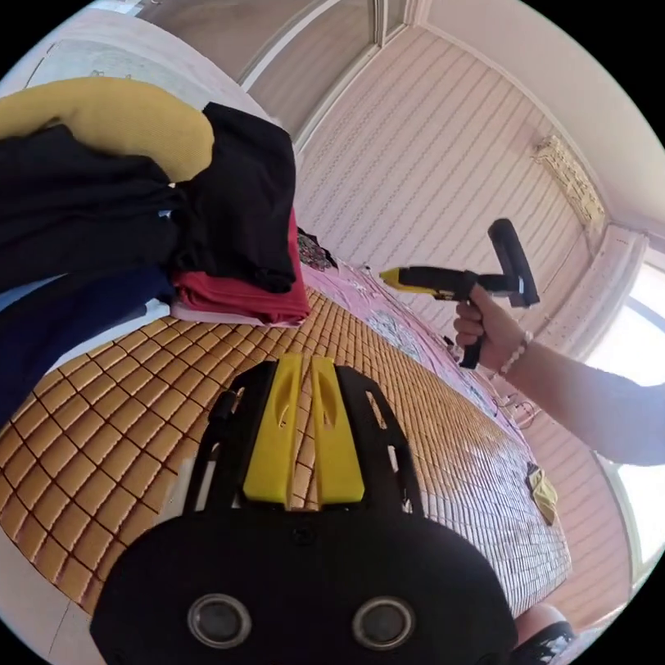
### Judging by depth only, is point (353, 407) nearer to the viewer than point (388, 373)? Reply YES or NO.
YES.

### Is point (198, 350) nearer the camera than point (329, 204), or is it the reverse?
Point (198, 350).

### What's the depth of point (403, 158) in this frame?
Roughly 130.0cm.

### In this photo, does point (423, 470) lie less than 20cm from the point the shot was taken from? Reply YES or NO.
NO.

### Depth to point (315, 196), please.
Roughly 146.8cm.

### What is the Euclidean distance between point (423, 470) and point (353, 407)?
Roughly 39.6cm.

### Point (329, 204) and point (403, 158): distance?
Roughly 61.6cm.

